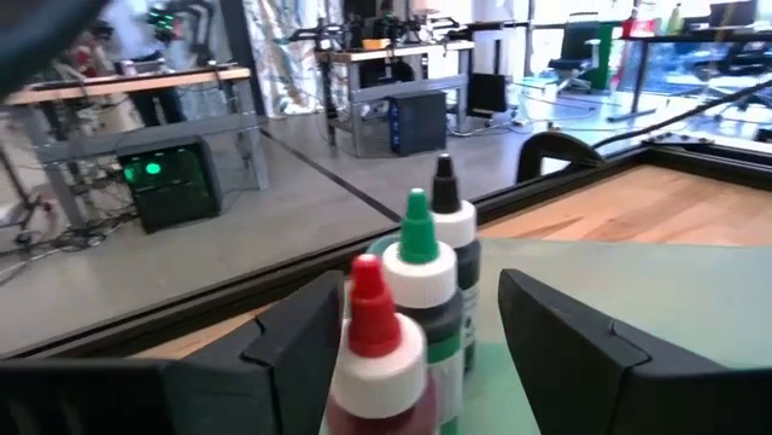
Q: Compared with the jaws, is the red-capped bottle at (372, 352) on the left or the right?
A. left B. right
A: A. left
